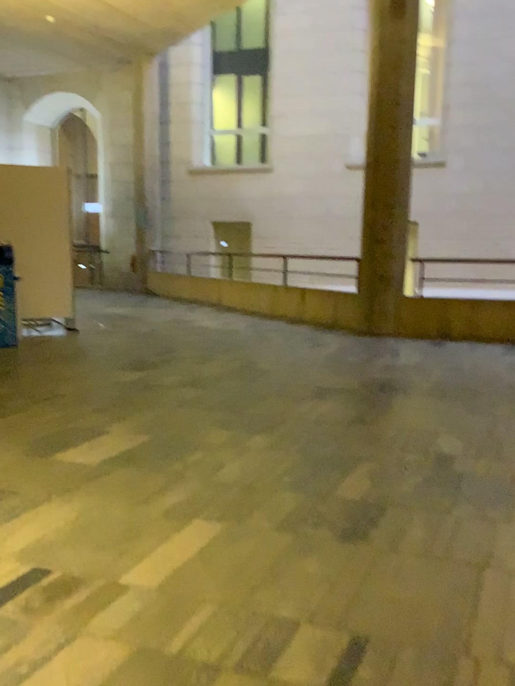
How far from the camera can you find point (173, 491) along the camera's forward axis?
3.17 meters

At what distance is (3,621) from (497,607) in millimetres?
1438

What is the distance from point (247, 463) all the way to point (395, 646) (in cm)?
168

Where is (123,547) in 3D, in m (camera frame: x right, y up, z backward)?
(-0.47, -0.71, -2.57)

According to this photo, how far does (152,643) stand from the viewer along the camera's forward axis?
6.45ft

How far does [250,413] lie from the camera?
4587 millimetres

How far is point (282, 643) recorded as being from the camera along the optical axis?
199 cm

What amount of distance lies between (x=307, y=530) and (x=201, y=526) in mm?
398

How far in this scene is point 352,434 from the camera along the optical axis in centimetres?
412

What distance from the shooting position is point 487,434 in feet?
13.6

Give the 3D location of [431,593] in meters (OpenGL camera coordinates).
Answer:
(0.54, -0.78, -2.29)

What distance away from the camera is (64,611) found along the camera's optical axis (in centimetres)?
212

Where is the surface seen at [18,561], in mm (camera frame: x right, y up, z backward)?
(-799, -731, -2450)

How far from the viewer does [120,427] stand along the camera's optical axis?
423 cm

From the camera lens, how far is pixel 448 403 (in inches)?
194
